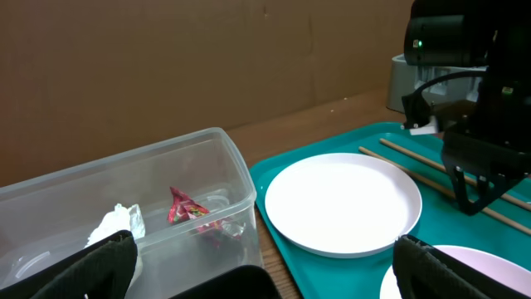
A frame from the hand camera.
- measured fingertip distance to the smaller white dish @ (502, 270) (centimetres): 21.0
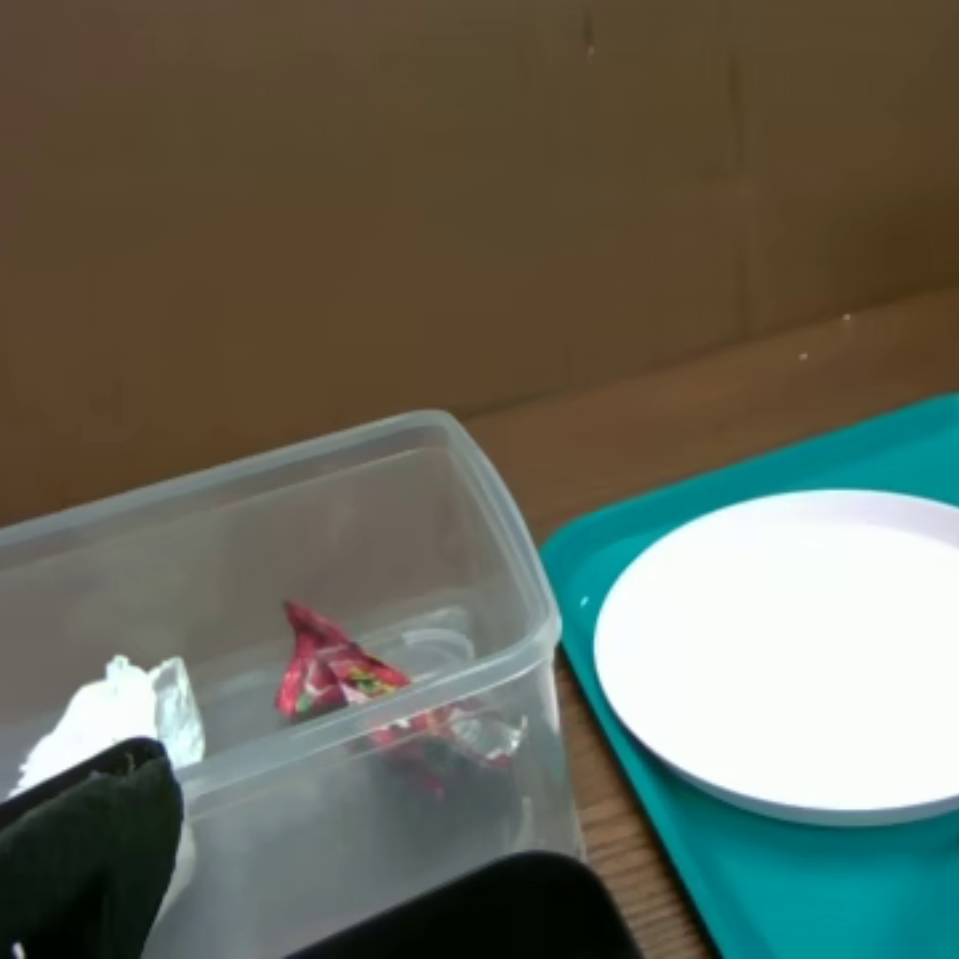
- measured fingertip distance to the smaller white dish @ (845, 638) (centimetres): 27.6
